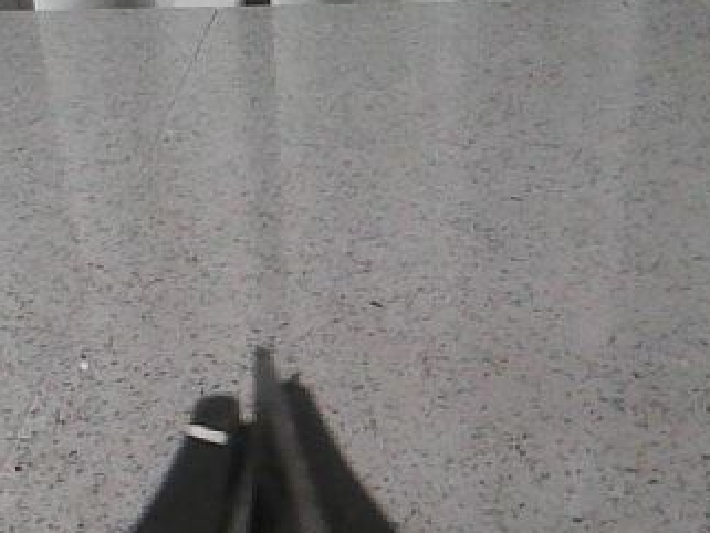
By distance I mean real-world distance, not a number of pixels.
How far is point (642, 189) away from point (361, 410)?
20.1 cm

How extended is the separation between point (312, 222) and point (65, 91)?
22.3 cm

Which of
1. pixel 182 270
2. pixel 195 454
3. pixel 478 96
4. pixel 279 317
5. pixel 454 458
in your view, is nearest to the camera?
pixel 195 454

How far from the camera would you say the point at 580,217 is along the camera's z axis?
0.499 m

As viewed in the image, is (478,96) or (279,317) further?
(478,96)

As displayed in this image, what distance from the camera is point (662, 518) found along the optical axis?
35.0cm

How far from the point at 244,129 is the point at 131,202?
92mm

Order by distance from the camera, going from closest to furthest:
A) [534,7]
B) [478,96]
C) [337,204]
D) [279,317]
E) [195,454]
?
[195,454] → [279,317] → [337,204] → [478,96] → [534,7]

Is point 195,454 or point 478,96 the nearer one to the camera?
point 195,454

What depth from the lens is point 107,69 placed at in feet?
2.179

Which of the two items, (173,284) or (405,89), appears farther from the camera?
(405,89)

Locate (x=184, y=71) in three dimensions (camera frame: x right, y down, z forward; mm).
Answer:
(-104, -120, 657)

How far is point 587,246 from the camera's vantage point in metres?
0.480

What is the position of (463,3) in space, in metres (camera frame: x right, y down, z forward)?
(0.074, -0.179, 0.742)

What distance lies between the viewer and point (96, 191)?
0.530 meters

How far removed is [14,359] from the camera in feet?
1.369

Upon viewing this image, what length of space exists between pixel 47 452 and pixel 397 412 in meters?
0.122

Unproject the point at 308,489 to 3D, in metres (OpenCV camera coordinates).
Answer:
(-0.004, 0.018, 0.092)

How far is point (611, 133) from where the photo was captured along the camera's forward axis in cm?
56.8

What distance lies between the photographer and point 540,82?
624 millimetres

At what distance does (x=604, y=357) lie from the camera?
0.415 m

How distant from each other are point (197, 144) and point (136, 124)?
1.86 inches

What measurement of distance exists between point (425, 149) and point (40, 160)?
0.663 ft
